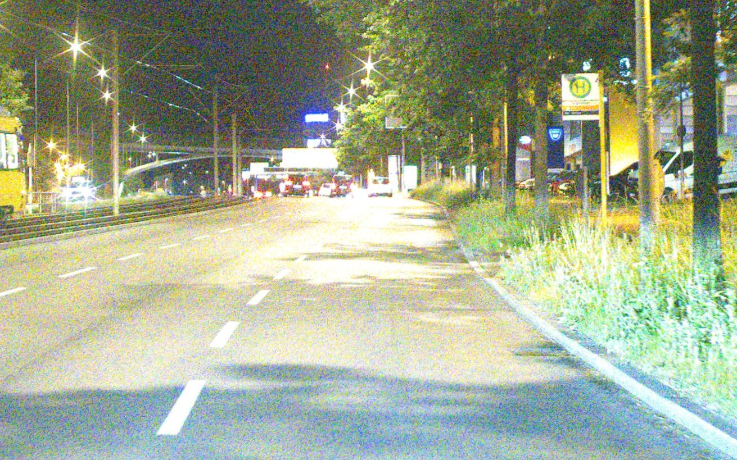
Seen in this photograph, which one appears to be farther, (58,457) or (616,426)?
(616,426)

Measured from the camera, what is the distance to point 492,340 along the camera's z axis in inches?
738

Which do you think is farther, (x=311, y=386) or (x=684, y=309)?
(x=684, y=309)

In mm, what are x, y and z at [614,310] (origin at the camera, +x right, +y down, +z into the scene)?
(2301, 747, 18003)

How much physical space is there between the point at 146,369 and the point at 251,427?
12.7 ft

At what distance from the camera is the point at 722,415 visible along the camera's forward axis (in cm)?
1193

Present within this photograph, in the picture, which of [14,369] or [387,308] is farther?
[387,308]

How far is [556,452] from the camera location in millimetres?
11137

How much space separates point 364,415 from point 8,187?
151ft

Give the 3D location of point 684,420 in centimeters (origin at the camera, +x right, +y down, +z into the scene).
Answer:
(204, 122, 1244)

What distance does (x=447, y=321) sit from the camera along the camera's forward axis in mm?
21025

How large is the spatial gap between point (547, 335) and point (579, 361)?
103 inches

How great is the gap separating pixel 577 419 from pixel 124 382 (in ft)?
12.3

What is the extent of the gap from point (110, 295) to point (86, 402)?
11.8 meters

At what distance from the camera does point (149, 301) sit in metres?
24.0

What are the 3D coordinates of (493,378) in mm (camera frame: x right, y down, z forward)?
(985, 1167, 15244)

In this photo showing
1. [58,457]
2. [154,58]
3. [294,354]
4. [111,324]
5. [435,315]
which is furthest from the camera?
[154,58]

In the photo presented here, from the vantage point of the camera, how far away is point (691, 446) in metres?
11.4

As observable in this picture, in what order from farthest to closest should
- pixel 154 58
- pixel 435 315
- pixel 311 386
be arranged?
pixel 154 58 > pixel 435 315 > pixel 311 386

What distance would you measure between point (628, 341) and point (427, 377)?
1.96 metres

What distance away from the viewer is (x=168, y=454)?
424 inches

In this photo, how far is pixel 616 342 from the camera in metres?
16.6

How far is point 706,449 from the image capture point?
1127 cm
